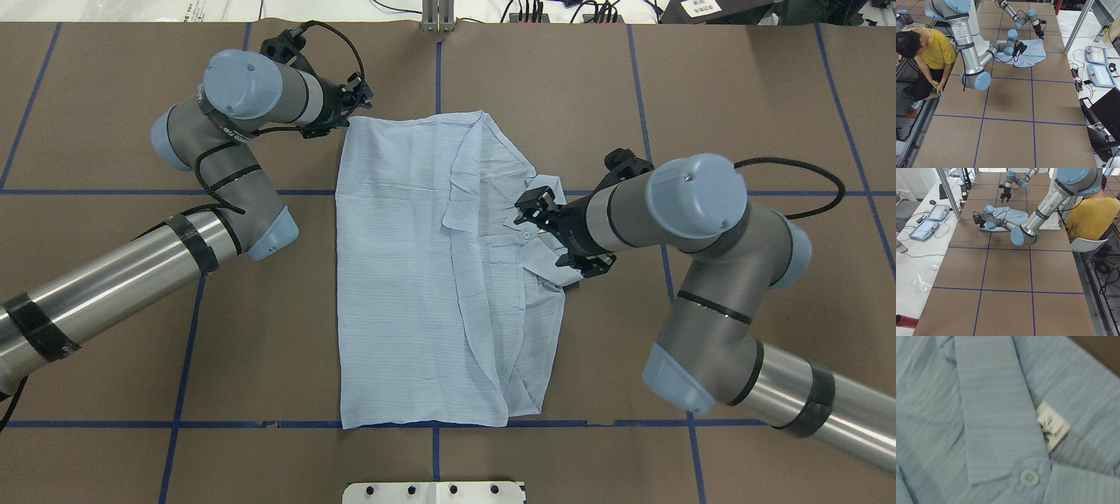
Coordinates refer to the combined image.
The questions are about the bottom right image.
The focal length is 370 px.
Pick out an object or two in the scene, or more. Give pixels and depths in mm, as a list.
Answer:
- neck tag (1052, 426): 243 mm
- collar (990, 398): 254 mm
- white button (1028, 478): 248 mm

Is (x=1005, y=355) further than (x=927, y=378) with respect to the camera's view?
No

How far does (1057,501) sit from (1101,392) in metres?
0.075

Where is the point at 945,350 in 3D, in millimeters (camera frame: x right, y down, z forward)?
(-45, -50, 265)

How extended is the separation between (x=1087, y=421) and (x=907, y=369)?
0.140m

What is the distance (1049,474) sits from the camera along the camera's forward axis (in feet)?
0.800

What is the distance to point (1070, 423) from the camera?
238 mm

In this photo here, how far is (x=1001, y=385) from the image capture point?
25.2 centimetres

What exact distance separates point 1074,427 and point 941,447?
9.6cm

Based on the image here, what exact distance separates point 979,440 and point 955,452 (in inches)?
0.81

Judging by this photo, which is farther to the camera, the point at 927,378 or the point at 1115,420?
the point at 927,378

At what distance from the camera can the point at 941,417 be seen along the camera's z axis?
266 millimetres

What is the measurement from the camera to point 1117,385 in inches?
8.96

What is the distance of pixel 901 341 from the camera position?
11.08 inches

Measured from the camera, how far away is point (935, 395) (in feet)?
0.881

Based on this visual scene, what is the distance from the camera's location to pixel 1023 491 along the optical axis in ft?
0.819

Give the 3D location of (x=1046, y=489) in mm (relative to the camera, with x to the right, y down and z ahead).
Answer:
(25, 46, 244)

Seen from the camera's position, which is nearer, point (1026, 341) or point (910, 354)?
point (1026, 341)
